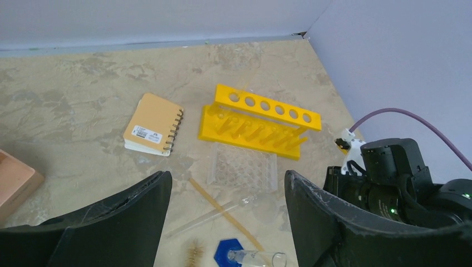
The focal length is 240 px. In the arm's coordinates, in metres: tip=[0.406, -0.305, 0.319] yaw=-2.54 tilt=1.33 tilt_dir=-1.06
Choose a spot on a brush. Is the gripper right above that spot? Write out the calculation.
Brush: at (195, 253)
Spot straight below the gripper: (166, 228)
Error right in the picture ≈ 0.052 m
Error up in the picture ≈ -0.037 m
Picture right, in the arm's axes = (cos(yaw), sin(yaw)) = (cos(-2.54), sin(-2.54)) = (-0.824, -0.566)
Picture up, in the arm's axes = (-sin(yaw), cos(yaw)) = (0.566, -0.824)
Move = error right × picture right + error up × picture up = 0.052 × (-0.824, -0.566) + (-0.037) × (0.566, -0.824) = (-0.064, 0.001) m
Target = tip + move = (0.406, -0.305) + (-0.064, 0.001) = (0.342, -0.304) m
Length of the move = √((-0.064)² + 0.001²) = 0.064 m
Lined up (within 0.02 m)? 0.064 ≥ 0.02, so no
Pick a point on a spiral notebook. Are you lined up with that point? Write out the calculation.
Spiral notebook: at (153, 123)
Spot straight below the gripper: (166, 228)
Error right in the picture ≈ -0.051 m
Error up in the picture ≈ 0.176 m
Picture right, in the arm's axes = (cos(yaw), sin(yaw)) = (cos(-2.54), sin(-2.54)) = (-0.824, -0.566)
Picture up, in the arm's axes = (-sin(yaw), cos(yaw)) = (0.566, -0.824)
Move = error right × picture right + error up × picture up = -0.051 × (-0.824, -0.566) + 0.176 × (0.566, -0.824) = (0.142, -0.116) m
Target = tip + move = (0.406, -0.305) + (0.142, -0.116) = (0.548, -0.421) m
Length of the move = √(0.142² + (-0.116)²) = 0.183 m
Lined up (within 0.02 m)? 0.183 ≥ 0.02, so no
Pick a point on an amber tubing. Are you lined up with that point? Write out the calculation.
Amber tubing: at (222, 212)
Spot straight below the gripper: (166, 228)
Error right in the picture ≈ 0.096 m
Error up in the picture ≈ 0.032 m
Picture right, in the arm's axes = (cos(yaw), sin(yaw)) = (cos(-2.54), sin(-2.54)) = (-0.824, -0.566)
Picture up, in the arm's axes = (-sin(yaw), cos(yaw)) = (0.566, -0.824)
Move = error right × picture right + error up × picture up = 0.096 × (-0.824, -0.566) + 0.032 × (0.566, -0.824) = (-0.061, -0.081) m
Target = tip + move = (0.406, -0.305) + (-0.061, -0.081) = (0.345, -0.386) m
Length of the move = √((-0.061)² + (-0.081)²) = 0.101 m
Lined up (within 0.02 m)? 0.101 ≥ 0.02, so no
